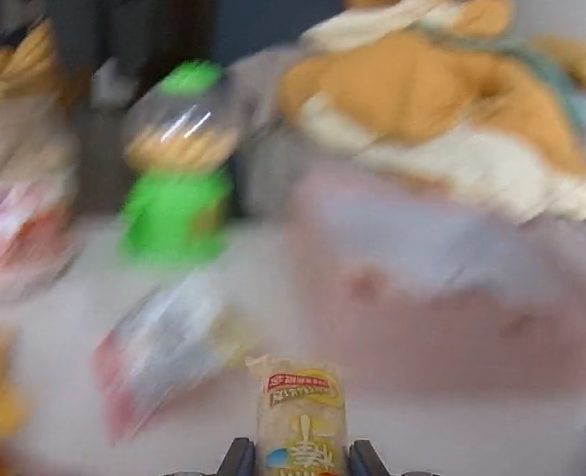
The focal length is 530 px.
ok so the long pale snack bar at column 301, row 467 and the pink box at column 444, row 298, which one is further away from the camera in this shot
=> The pink box.
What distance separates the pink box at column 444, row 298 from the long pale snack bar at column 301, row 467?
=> Approx. 17.2 cm.
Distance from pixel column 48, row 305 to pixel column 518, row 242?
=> Approx. 38.5 cm.
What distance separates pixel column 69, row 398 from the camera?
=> Approx. 25.1 cm.
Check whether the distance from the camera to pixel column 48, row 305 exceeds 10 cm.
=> Yep.
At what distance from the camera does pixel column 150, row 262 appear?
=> Approx. 40.6 cm.
